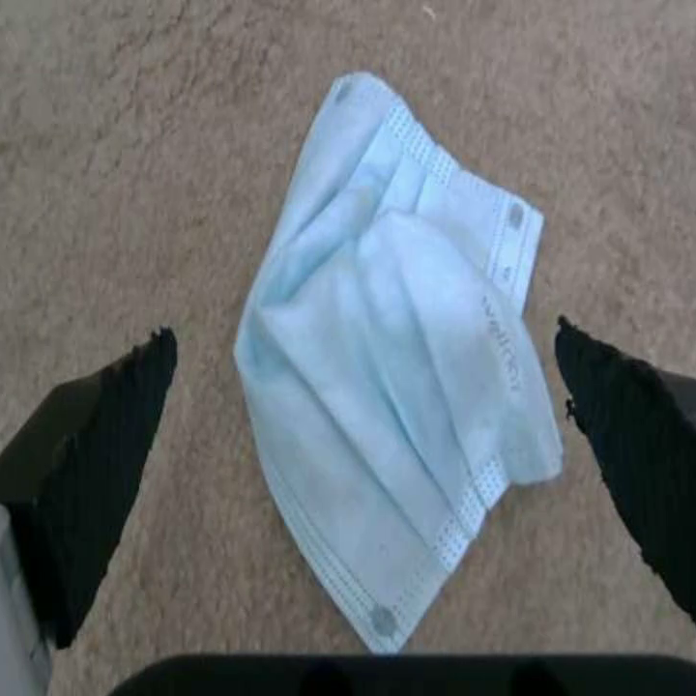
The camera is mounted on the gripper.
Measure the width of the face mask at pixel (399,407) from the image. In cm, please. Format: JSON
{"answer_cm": 9.1}
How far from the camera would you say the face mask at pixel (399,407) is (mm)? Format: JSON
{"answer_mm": 137}
